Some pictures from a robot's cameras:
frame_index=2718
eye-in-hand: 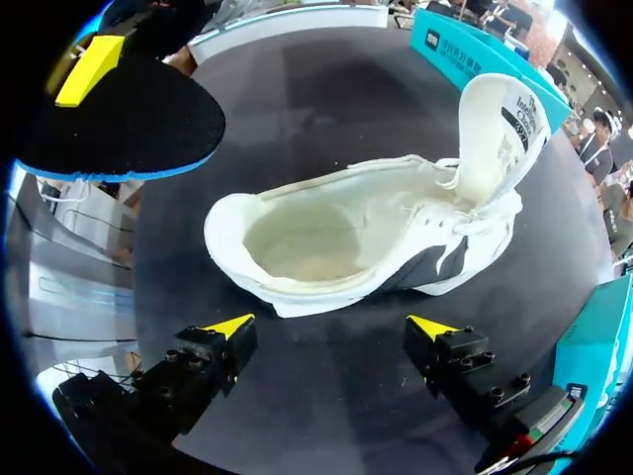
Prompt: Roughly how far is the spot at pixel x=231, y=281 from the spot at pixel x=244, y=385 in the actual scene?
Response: about 11.8 centimeters

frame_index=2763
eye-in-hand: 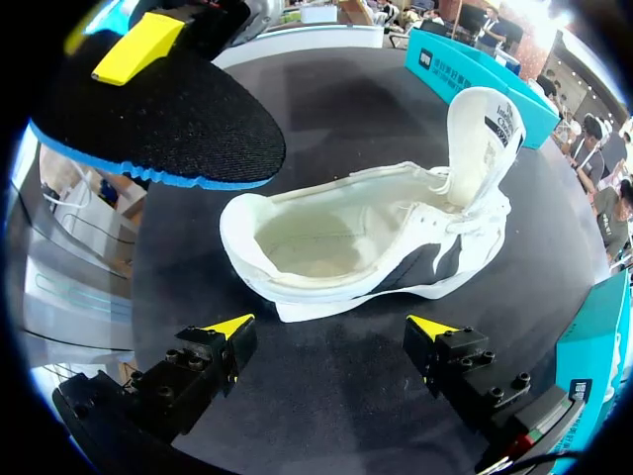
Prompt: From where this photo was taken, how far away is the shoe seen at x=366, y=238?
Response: about 19.1 centimeters

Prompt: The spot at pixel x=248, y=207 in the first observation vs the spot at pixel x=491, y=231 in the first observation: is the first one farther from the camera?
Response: no

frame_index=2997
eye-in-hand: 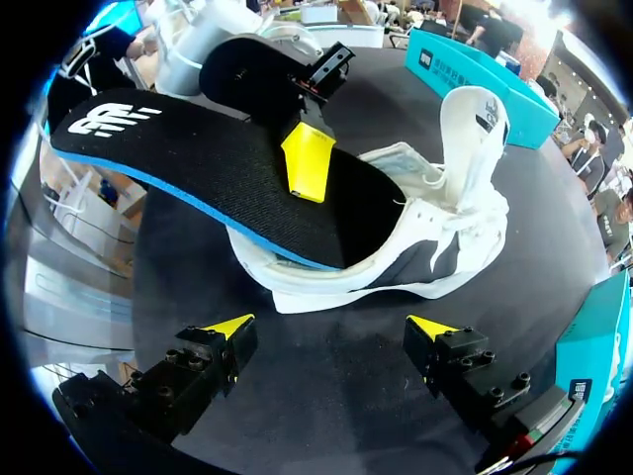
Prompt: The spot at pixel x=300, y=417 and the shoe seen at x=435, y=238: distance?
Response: about 21.0 centimeters

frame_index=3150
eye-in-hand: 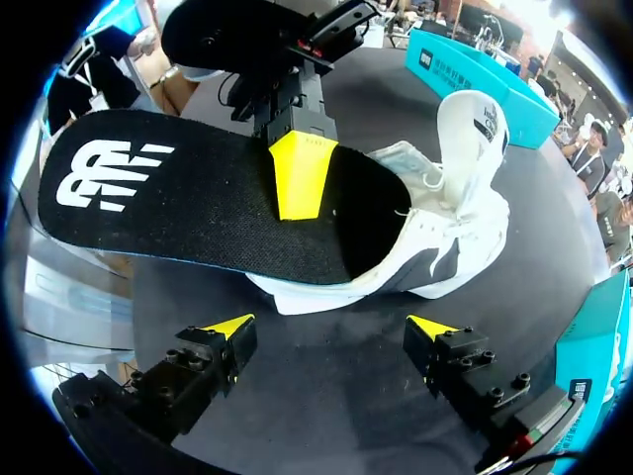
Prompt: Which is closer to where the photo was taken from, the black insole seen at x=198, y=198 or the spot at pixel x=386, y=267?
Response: the black insole seen at x=198, y=198

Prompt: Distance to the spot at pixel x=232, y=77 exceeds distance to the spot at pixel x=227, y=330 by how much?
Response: about 33.9 centimeters

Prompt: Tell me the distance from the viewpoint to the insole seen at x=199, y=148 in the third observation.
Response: about 6.9 centimeters

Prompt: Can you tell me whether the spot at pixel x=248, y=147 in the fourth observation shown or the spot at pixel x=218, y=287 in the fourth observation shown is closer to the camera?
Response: the spot at pixel x=248, y=147 in the fourth observation shown

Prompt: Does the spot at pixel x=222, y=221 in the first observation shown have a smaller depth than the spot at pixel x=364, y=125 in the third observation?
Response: yes

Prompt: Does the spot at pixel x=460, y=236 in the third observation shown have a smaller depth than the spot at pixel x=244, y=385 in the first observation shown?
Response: yes

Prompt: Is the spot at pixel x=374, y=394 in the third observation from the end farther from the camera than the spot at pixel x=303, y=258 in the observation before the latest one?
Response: yes

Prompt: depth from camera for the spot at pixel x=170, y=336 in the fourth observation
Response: about 18.3 centimeters

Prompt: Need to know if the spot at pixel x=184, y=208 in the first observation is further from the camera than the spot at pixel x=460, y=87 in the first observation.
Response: no

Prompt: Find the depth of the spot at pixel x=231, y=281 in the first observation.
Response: about 20.5 centimeters

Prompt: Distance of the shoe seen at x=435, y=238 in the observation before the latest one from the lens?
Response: about 12.9 centimeters

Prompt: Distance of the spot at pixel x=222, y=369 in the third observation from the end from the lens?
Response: about 6.1 centimeters

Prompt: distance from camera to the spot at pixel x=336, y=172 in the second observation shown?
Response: about 26.1 centimeters

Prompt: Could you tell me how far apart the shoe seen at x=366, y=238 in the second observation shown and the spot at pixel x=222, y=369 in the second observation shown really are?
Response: about 15.9 centimeters

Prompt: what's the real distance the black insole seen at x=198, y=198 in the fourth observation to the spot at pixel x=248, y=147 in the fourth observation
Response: about 3.2 centimeters

